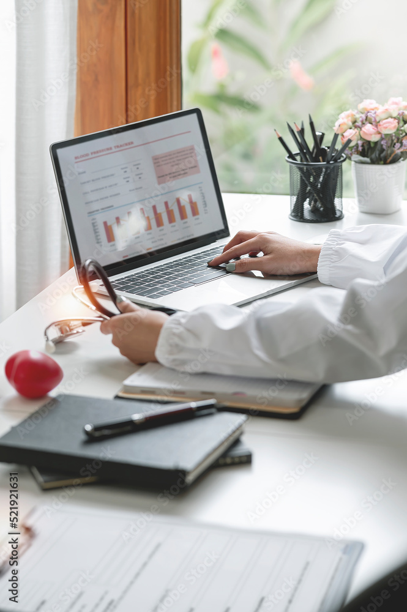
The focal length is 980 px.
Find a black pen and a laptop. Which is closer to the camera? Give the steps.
Black pen: pixel (150, 418), depth ~ 95.3 cm
Laptop: pixel (153, 213), depth ~ 138.3 cm
Compare the depths: 95.3 < 138.3
Closer: black pen
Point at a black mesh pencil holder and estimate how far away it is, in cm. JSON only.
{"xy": [315, 190], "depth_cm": 158.7}
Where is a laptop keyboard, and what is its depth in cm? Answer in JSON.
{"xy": [171, 276], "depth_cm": 132.6}
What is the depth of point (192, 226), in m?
1.432
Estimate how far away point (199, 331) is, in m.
1.062
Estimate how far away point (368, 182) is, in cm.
163.8
